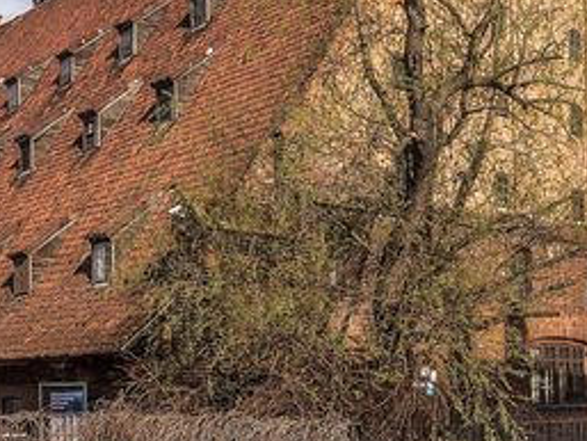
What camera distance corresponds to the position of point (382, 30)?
20.2m

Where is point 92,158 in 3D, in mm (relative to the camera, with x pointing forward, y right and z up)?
(26816, -4121, 1276)

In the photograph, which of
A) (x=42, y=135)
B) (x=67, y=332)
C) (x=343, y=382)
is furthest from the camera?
(x=42, y=135)

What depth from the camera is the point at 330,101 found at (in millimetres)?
19355

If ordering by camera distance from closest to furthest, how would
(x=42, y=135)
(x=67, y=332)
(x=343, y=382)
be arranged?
(x=343, y=382), (x=67, y=332), (x=42, y=135)

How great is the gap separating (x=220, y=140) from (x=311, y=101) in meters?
2.68

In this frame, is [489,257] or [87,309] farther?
[87,309]

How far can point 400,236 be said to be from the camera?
57.1ft

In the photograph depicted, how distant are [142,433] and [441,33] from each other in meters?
7.00

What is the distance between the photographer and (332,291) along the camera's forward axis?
17.3 metres

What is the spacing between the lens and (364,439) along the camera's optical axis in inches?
620

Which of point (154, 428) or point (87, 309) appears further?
point (87, 309)

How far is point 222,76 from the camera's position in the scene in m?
24.9

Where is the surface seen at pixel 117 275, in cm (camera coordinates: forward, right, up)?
(2146, -287, -88)

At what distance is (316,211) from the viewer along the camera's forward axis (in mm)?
17956

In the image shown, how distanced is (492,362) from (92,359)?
23.5 ft

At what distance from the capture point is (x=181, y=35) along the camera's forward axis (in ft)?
92.4

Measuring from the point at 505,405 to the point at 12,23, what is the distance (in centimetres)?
3041

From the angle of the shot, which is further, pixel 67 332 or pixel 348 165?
pixel 67 332

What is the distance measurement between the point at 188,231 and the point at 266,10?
775 centimetres

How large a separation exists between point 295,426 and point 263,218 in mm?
4175

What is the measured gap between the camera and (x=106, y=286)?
22.3 metres

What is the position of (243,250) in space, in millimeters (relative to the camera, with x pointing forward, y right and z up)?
(18299, -700, -409)
